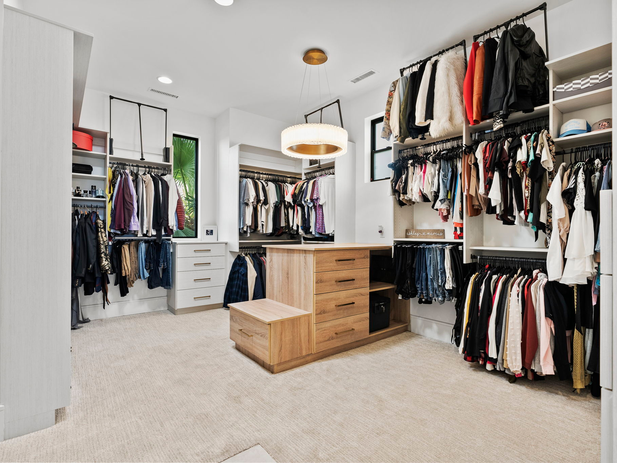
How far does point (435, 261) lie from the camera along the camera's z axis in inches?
115

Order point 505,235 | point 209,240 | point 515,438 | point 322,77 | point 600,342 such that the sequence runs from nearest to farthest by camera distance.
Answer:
point 600,342
point 515,438
point 505,235
point 322,77
point 209,240

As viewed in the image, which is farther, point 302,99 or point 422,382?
point 302,99

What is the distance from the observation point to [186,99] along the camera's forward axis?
4433 mm

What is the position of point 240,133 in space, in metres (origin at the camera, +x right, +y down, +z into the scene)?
(-0.97, -1.39, 4.80)

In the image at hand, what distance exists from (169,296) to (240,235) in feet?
4.12

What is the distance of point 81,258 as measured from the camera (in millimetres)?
3587

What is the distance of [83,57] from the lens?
6.74 ft

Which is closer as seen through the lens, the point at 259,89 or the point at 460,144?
the point at 460,144

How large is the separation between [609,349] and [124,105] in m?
5.07

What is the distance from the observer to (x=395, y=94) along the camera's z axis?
124 inches

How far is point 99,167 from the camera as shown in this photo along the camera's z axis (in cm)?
411

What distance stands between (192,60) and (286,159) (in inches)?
83.6

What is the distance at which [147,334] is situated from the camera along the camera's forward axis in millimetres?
3485

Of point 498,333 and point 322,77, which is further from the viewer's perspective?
point 322,77

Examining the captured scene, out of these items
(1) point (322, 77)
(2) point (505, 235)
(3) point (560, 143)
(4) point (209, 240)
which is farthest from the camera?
(4) point (209, 240)

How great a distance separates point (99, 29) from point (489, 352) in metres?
4.08

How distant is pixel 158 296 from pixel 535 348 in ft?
13.8

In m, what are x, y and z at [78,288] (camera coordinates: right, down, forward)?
(-2.64, 0.65, 3.92)

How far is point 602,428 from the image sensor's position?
901mm

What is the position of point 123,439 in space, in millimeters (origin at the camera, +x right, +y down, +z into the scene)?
(-916, 1029, 1686)

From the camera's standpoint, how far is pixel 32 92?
1.72 metres

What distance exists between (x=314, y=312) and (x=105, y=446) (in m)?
1.54
